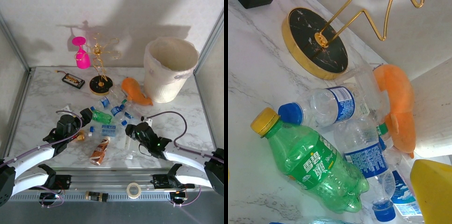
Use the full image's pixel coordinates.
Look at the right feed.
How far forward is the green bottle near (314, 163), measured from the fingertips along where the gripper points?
7.0 cm
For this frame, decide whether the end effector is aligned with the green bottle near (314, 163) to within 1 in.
no
